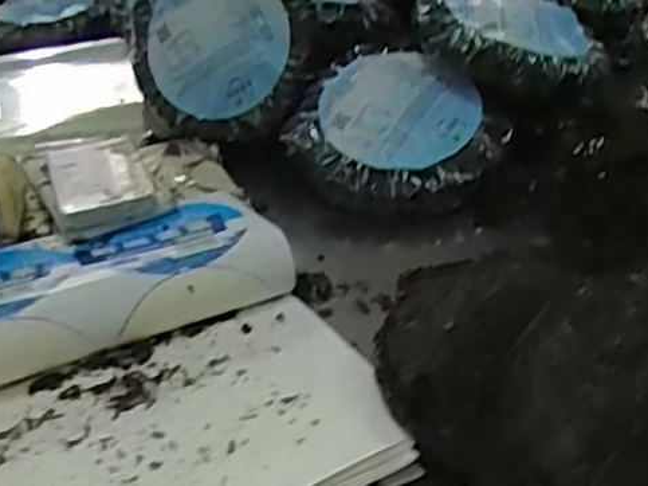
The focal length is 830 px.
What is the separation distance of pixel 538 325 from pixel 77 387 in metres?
0.310

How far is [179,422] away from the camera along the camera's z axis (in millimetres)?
533

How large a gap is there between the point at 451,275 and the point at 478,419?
0.159 meters

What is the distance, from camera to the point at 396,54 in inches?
32.32

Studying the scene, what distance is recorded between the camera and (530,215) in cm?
75.8

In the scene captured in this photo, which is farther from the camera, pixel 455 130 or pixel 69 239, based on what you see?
pixel 455 130

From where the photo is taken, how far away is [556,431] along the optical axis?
426 mm

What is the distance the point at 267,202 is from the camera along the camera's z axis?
834mm

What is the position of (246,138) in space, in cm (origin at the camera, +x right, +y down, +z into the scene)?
(-7.9, -10.6, 84.8)

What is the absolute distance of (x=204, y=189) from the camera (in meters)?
0.743

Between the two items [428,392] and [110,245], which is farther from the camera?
[110,245]

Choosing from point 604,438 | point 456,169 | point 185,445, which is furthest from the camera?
point 456,169

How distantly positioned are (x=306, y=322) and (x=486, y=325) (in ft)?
0.460

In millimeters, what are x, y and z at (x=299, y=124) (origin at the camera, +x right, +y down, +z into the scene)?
(-23, -112, 782)

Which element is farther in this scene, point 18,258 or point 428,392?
point 18,258

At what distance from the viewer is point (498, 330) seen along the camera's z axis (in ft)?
1.793

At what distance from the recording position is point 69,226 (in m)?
0.665

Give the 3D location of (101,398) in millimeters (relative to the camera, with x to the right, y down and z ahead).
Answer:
(-150, 104, 558)

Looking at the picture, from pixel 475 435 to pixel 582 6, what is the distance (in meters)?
0.617

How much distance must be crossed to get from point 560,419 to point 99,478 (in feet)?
0.887

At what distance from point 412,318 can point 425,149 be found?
256 millimetres

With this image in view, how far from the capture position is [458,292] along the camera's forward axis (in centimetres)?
59.4

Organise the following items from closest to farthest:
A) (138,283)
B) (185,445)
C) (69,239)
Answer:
(185,445), (138,283), (69,239)
